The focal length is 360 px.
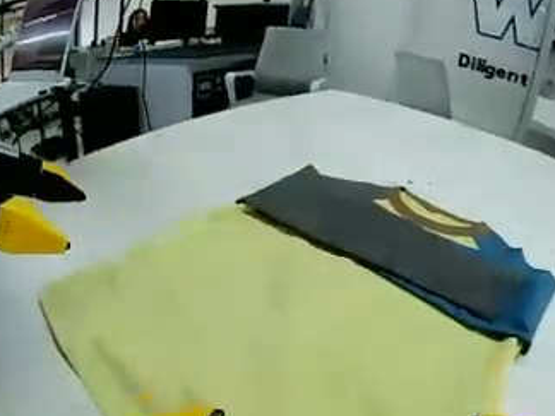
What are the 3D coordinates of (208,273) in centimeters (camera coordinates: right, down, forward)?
(-6.1, 5.5, 30.7)

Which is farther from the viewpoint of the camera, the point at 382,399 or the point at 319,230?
the point at 319,230

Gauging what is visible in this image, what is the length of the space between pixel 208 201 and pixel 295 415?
0.947 feet

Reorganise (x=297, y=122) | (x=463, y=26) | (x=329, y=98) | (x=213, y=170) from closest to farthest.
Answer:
(x=213, y=170) < (x=297, y=122) < (x=329, y=98) < (x=463, y=26)

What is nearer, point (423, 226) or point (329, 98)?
point (423, 226)

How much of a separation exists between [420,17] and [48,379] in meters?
2.83

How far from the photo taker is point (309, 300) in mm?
281

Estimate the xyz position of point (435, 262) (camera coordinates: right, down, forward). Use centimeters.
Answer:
(15.5, 5.2, 32.7)

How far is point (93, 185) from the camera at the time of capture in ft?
1.52

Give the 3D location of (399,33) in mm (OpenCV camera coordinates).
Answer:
(777, -1224, 2173)

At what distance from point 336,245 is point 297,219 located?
0.06 metres

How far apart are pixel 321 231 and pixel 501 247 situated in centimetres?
21.2

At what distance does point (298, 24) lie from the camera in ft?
7.94

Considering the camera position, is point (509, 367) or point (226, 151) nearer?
point (509, 367)

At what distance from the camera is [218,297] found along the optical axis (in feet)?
0.93

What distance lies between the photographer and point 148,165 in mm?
525

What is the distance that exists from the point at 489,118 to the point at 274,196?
2439 mm

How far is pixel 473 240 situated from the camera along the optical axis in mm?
371

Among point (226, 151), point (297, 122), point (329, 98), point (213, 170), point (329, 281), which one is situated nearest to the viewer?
point (329, 281)

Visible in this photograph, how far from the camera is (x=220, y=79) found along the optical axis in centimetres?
221.8

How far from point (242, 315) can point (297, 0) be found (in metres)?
2.67

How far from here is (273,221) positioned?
0.38 metres

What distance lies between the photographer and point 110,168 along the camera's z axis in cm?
51.6
